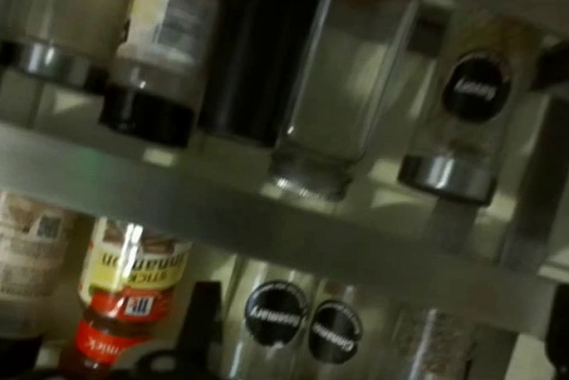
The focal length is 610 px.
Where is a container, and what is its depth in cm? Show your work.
Location: (487, 59)
Edges: (442, 196), (503, 16)
Size in the image = √((503 - 442)² + (196 - 16)²) = 190 px
True size ≈ 8.0 cm
Depth = focal length · true size / size in the image = 610 · 8.0 / 190 = 25.7 cm
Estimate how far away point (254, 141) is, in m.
0.277
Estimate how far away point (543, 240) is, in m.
0.350
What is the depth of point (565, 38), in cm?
25.5
